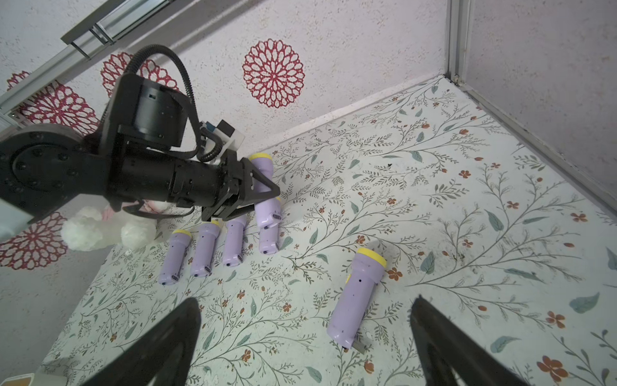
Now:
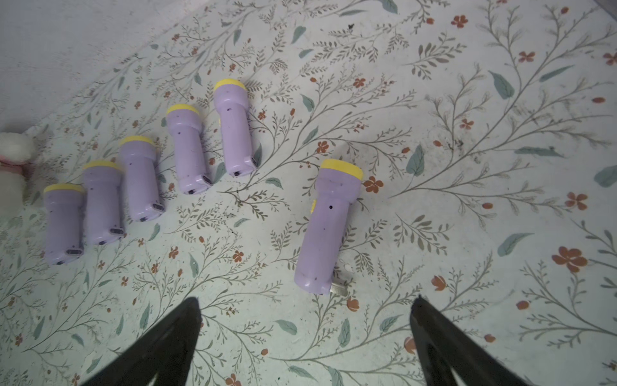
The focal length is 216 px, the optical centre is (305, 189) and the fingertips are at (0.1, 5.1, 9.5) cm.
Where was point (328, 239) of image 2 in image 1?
[355, 304]
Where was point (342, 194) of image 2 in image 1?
[369, 273]
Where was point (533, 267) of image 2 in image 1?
[521, 369]
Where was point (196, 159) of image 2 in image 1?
[274, 230]
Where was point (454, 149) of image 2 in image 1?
[457, 259]
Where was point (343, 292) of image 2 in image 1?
[362, 354]
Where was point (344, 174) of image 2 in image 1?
[373, 260]
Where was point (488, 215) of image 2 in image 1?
[482, 316]
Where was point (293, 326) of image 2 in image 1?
[319, 374]
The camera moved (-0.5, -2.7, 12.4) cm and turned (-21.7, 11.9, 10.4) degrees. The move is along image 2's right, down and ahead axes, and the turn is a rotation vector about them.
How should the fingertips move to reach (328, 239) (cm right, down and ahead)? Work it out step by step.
In image 1: (355, 304)
Lens distortion: small, but non-square pixels can throw off triangulation
Depth ~ 20.4 cm
Right of the camera ~ 2.1 cm
Down from the camera ~ 4.4 cm
Offset = (right, down, depth) - fingertips = (2.1, 4.4, 20.4) - (0.1, 5.1, 9.5) = (2.0, -0.7, 10.9) cm
Is that point where the fingertips would close? no
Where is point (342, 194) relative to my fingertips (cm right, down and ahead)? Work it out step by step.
In image 1: (369, 273)
Lens distortion: small
With the camera's turn undone = (369, 273) rotated by (21.7, -11.9, -10.4) degrees = (325, 178)
Shift in x = 325 - 342 = -17 px
Pixels from centre = 325 - 305 = 20 px
Depth = (focal length * move right - pixels from centre * move ahead) / shift = (216 * (-0.5) - 20 * 12.4) / (-17) = (-108 - 248) / (-17) = -356 / (-17) = 20.9 cm
Right of the camera = (x - centre x) * depth / focal length = (342 - 305) * 20.9 / 216 = 3.6 cm
Down from the camera = (y - centre y) * depth / focal length = (194 - 189) * 20.9 / 216 = 0.5 cm
Offset = (right, down, depth) - fingertips = (3.6, 0.5, 20.9) - (0.1, 5.1, 9.5) = (3.5, -4.6, 11.4) cm
Is that point where the fingertips would close? no
